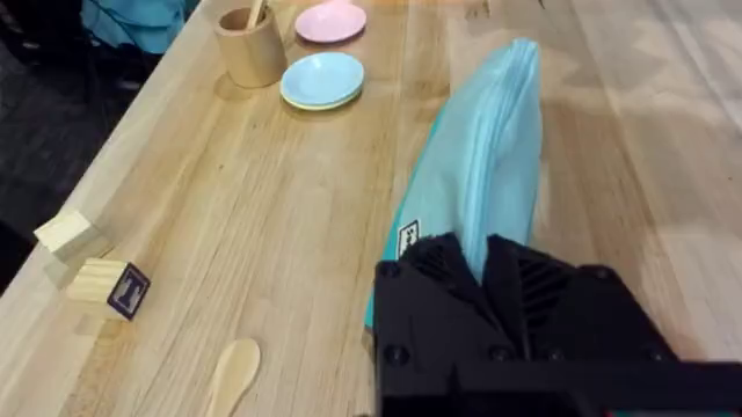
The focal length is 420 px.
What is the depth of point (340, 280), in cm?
28.2
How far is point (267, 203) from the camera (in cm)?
32.9
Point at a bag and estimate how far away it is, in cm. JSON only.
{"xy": [493, 162], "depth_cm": 22.1}
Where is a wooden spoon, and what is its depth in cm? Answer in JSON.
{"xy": [232, 371], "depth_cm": 24.8}
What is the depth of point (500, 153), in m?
0.228
